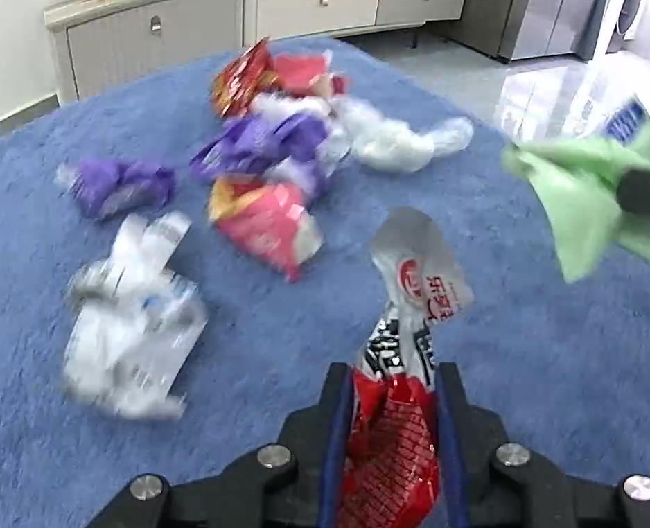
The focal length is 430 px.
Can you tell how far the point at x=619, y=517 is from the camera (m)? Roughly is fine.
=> Its depth is about 0.05 m.
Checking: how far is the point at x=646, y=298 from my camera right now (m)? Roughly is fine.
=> Close to 0.21 m.
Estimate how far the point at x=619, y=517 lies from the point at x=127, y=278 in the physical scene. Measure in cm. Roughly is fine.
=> It comes to 17 cm.
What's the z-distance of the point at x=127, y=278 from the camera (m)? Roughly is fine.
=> Its depth is about 0.16 m.
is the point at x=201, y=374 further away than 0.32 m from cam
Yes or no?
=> no
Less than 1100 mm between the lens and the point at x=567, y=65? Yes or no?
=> no
